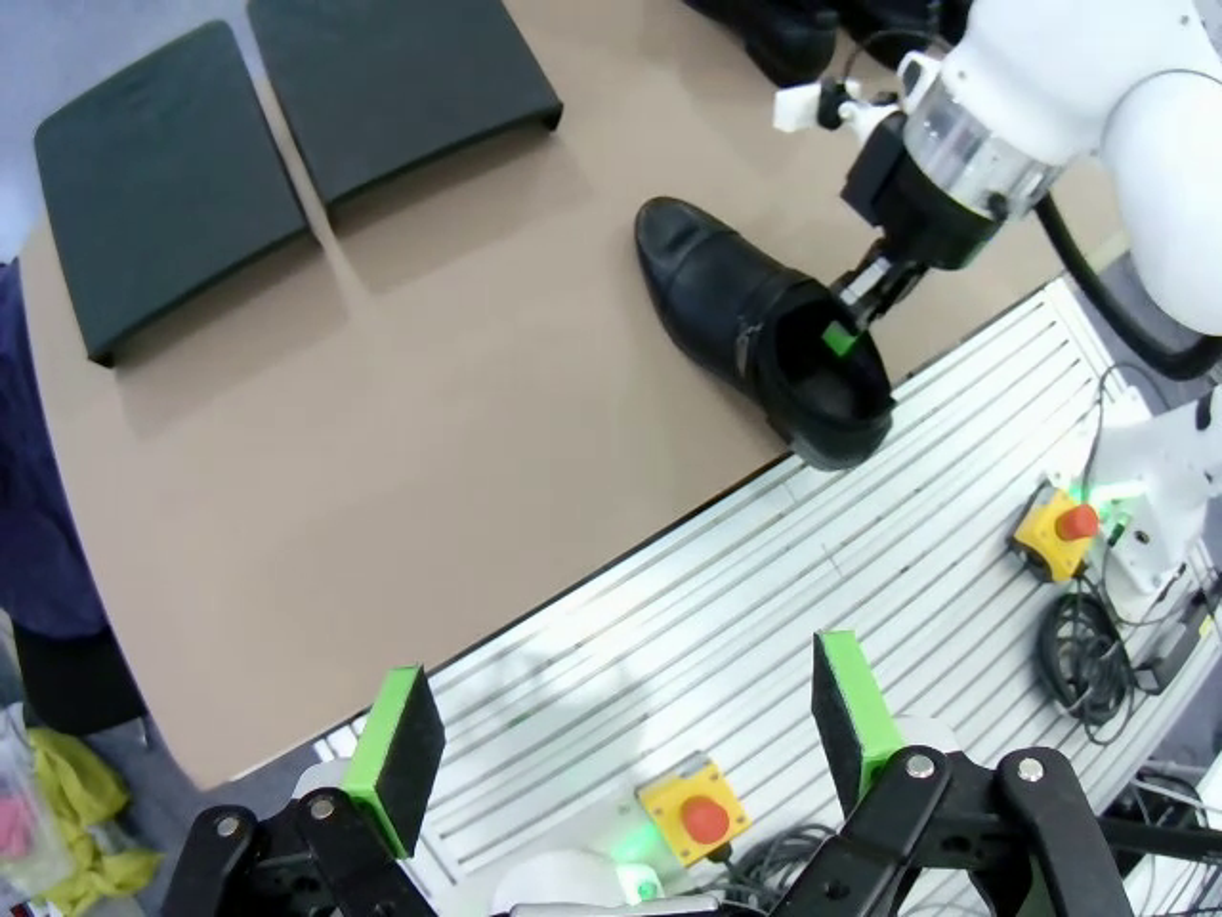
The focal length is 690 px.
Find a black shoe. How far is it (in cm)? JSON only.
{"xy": [749, 316], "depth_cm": 47.6}
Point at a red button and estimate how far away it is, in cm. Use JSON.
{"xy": [707, 822], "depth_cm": 51.6}
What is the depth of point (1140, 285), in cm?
177.3
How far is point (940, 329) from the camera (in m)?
0.594
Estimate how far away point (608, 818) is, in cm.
59.7
